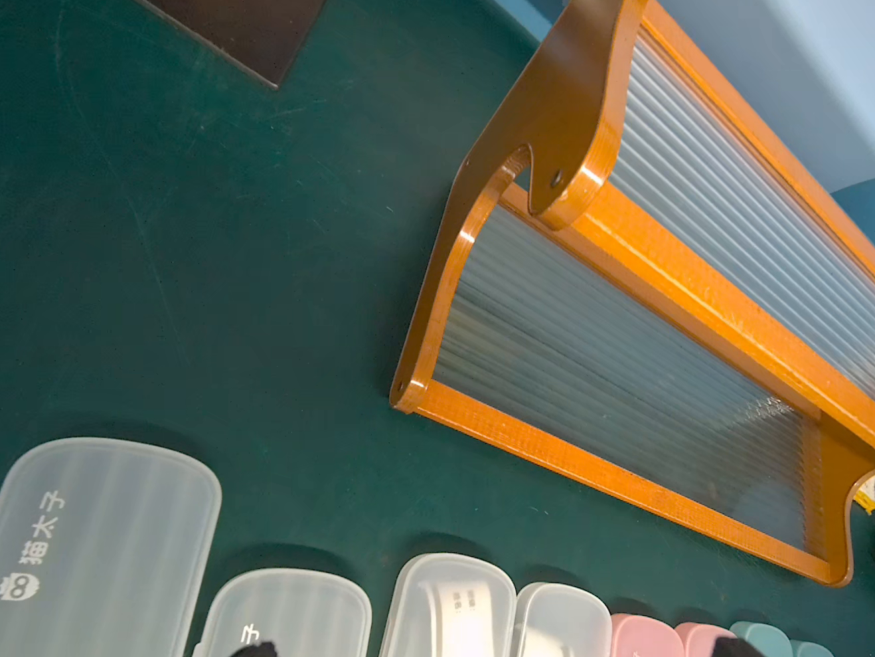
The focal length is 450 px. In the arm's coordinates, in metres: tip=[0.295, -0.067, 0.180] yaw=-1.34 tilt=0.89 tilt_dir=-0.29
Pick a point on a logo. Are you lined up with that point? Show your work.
Logo: at (20, 584)
Going straight down, the gripper lands at: (330, 568)
Error right in the picture ≈ -0.115 m
Error up in the picture ≈ 0.001 m
Picture right, in the arm's axes = (cos(yaw), sin(yaw)) = (cos(-1.34), sin(-1.34)) = (0.229, -0.973)
Picture up, in the arm's axes = (-sin(yaw), cos(yaw)) = (0.973, 0.229)
Move = error right × picture right + error up × picture up = -0.115 × (0.229, -0.973) + 0.001 × (0.973, 0.229) = (-0.025, 0.112) m
Goal = tip + move = (0.295, -0.067) + (-0.025, 0.112) = (0.270, 0.045) m
Distance to move = √((-0.025)² + 0.112²) = 0.115 m
Lined up (within 0.02 m)? 0.115 ≥ 0.02, so no
